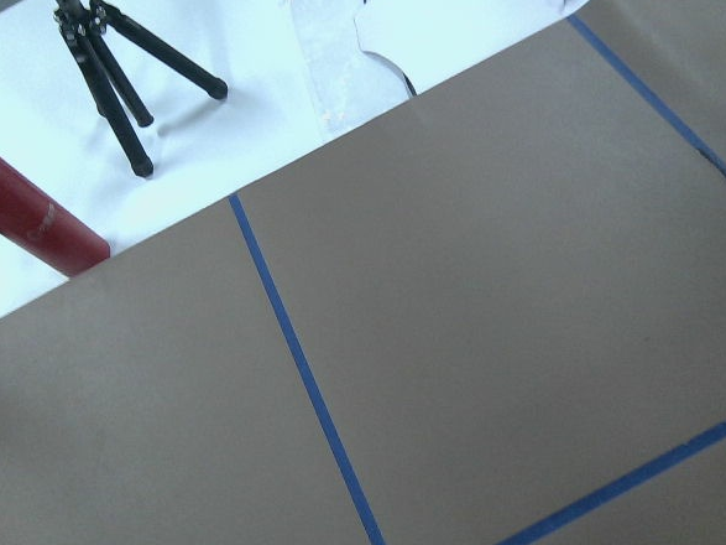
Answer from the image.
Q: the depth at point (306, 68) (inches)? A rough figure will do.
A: Roughly 31 in.
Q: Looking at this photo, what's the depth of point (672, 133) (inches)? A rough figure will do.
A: It's 21 in away.
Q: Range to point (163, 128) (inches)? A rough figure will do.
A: Its depth is about 32 in.
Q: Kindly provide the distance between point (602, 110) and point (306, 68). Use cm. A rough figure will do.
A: 41 cm
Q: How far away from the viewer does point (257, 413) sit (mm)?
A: Point (257, 413) sits about 498 mm away.
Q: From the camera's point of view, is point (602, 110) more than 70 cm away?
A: No
